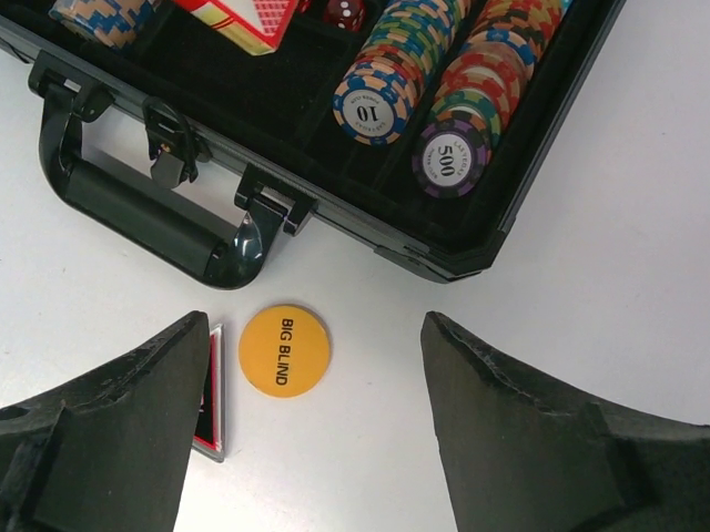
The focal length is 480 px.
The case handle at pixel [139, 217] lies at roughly 9.4 inches from the camera.
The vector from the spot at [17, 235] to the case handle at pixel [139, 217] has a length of 3.1 inches.
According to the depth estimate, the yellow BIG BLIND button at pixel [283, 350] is 9.8 inches from the camera.
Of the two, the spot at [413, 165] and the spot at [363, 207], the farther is the spot at [413, 165].
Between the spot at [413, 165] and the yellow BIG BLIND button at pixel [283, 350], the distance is 4.7 inches.
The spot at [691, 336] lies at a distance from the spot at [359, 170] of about 7.8 inches.
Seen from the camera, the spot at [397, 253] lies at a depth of 9.2 inches.
